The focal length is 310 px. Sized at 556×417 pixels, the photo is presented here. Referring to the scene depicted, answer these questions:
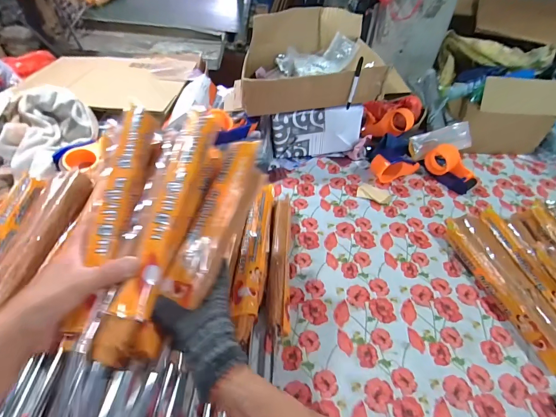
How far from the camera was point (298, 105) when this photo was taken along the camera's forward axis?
32.07 inches

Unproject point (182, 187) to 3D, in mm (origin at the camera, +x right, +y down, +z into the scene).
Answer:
(-118, -26, 383)

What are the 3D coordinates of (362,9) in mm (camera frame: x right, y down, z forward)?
(329, -773, 1196)

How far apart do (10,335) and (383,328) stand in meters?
0.54

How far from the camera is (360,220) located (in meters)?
0.76

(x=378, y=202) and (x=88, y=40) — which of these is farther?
(x=88, y=40)

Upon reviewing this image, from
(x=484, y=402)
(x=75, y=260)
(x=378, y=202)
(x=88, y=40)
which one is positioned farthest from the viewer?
(x=88, y=40)

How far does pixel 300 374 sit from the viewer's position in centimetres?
51.3

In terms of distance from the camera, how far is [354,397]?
494 millimetres

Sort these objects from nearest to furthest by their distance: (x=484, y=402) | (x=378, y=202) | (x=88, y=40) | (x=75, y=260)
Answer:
1. (x=75, y=260)
2. (x=484, y=402)
3. (x=378, y=202)
4. (x=88, y=40)

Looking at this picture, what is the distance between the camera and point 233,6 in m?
1.87

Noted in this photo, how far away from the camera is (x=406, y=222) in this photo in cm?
77.1

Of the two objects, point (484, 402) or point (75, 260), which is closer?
point (75, 260)

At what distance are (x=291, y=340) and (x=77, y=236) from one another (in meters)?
0.38

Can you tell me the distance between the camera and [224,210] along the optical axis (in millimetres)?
429

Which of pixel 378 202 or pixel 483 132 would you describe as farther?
pixel 483 132

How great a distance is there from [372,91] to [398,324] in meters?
0.55

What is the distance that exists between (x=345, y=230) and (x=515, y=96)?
0.79 m

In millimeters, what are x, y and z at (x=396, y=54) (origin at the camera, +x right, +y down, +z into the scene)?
(475, -617, 1226)

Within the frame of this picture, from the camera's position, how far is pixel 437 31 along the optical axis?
1.18 metres

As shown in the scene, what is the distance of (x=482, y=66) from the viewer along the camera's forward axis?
114.6 centimetres

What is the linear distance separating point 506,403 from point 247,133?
786mm

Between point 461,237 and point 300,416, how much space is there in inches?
21.50
